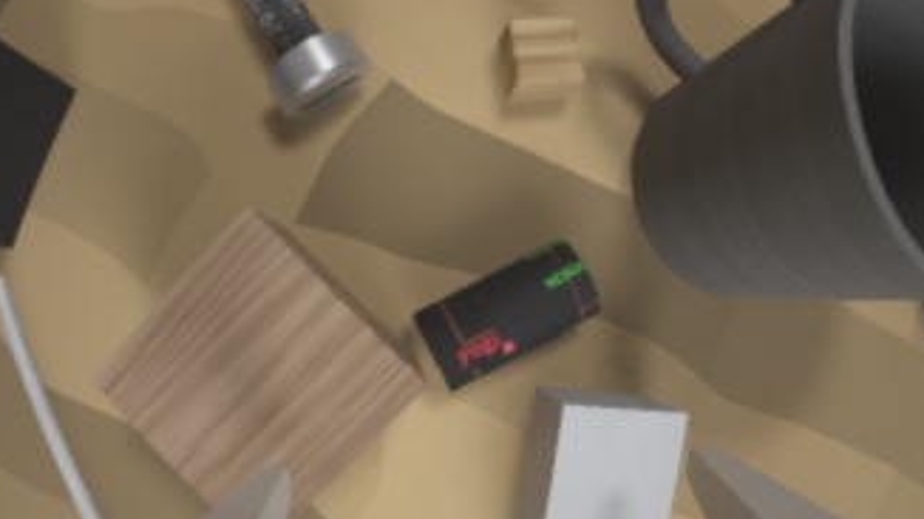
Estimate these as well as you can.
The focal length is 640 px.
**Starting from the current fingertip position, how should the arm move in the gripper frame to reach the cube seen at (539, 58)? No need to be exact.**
right: 20 mm, then up: 90 mm, then forward: 79 mm

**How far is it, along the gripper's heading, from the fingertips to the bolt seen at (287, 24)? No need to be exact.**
77 mm

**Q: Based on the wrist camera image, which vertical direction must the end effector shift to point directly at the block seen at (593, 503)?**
down

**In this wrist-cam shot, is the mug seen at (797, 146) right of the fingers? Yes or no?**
yes

